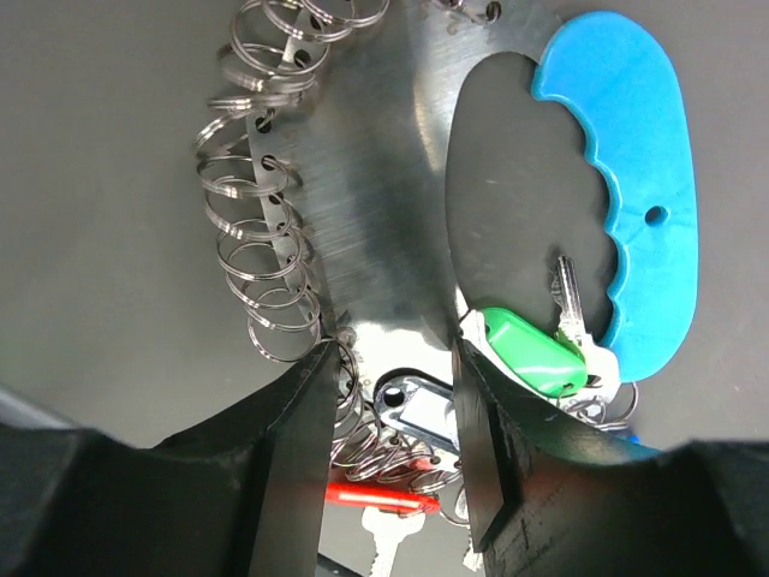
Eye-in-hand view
[request] If you swept your gaze across the photo from one side edge to the other, which edge, left or right, should you start from to reach the blue handle as late as possible?
[reply] left
[request] Which side of the photo is the blue handle not on, left or right?
[reply] left
[request] A box must be placed so both the silver key at pixel (388, 528) and the green tag at pixel (546, 366) are to its right in the image. Which one should it sit just beside, the green tag at pixel (546, 366) or the silver key at pixel (388, 528)?
[reply] the silver key
